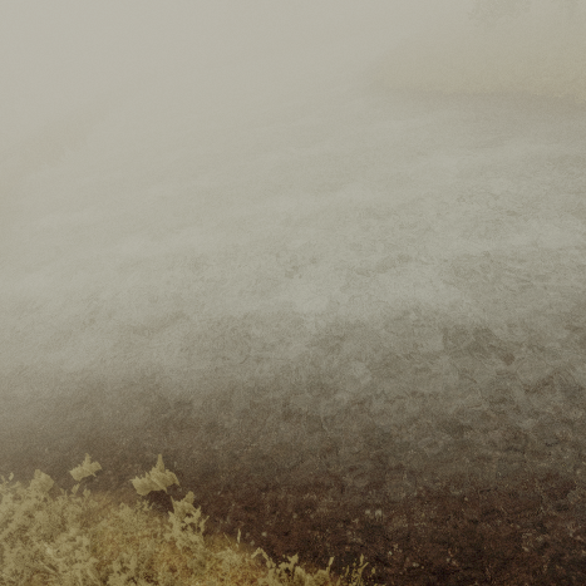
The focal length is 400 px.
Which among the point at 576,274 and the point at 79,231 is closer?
the point at 576,274

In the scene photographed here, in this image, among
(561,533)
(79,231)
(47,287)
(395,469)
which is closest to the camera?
(561,533)

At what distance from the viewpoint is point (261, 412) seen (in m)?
6.28

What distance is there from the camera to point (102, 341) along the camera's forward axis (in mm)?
8777

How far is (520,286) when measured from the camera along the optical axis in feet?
24.0

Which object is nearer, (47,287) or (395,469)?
(395,469)

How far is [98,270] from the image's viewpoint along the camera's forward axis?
38.8ft

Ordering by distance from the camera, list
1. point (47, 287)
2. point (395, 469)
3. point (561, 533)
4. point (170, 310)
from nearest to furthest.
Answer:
point (561, 533) < point (395, 469) < point (170, 310) < point (47, 287)

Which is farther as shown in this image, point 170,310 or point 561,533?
point 170,310

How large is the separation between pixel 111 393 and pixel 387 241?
265 inches

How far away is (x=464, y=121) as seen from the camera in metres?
14.7

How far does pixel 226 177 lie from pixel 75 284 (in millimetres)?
7331

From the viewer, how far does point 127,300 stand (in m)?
10.0

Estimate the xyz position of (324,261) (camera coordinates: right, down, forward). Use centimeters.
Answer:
(72, -75, 945)

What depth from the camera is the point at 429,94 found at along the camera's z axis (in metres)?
18.4

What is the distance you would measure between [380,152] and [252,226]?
5.76 metres

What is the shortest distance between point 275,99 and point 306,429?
25.9 m

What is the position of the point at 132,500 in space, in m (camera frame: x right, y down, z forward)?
(-2.22, 2.84, 5.51)

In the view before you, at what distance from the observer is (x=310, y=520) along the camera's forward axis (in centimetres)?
482

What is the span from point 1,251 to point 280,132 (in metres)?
13.1

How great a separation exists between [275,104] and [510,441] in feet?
81.8
